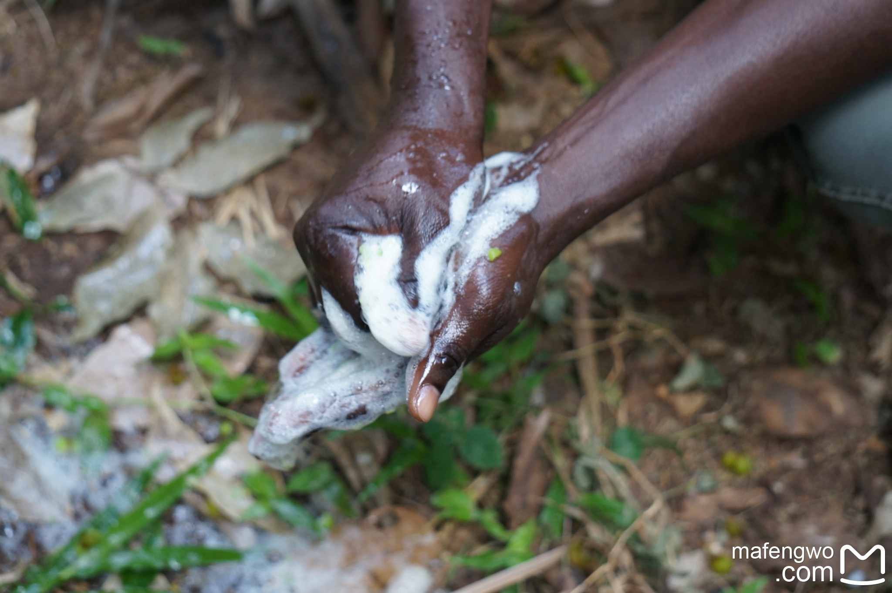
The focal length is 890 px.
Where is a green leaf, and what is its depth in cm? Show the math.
Position in the image: (136, 520)
Endpoints: (28, 591), (234, 438)
Size in the image = sqrt((234 - 28)^2 + (591 - 438)^2) = 257 px
Physical size ≈ 14.0 cm
Distance from the camera = focal length * physical size / size in the image = 890 * 14.0 / 257 = 48.5 cm
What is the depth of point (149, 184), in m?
0.587
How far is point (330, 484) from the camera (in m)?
0.510
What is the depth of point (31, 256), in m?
0.560
